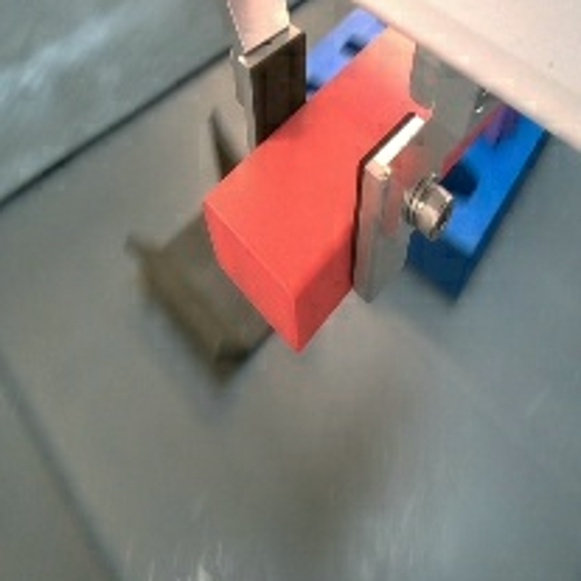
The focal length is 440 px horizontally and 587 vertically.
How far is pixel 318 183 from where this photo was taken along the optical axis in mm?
126

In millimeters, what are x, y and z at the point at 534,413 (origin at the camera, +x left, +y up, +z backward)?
(-184, -70, -321)

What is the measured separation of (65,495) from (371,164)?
0.301 meters

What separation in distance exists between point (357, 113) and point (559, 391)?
0.937ft

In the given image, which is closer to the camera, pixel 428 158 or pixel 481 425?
pixel 428 158

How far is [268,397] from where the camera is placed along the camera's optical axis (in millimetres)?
337

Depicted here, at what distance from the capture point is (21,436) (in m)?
0.313

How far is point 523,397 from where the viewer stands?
0.327 m

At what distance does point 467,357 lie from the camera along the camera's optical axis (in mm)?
345

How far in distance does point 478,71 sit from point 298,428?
278 millimetres

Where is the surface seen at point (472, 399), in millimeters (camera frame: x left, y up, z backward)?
(-139, -63, -328)

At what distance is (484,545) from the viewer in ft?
0.919

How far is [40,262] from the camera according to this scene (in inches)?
16.09

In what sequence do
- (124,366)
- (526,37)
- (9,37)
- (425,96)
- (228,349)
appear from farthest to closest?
(9,37) → (124,366) → (228,349) → (425,96) → (526,37)

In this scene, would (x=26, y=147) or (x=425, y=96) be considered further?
(x=26, y=147)

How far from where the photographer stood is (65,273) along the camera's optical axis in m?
0.401

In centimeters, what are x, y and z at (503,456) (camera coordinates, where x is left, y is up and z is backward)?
(-15.4, -8.9, -30.7)

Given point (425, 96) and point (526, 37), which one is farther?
point (425, 96)

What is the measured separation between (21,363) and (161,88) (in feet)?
0.906

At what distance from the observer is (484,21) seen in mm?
62

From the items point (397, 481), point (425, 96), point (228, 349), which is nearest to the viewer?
point (425, 96)

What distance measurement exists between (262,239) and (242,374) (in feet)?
0.775

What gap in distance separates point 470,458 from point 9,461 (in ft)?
1.040
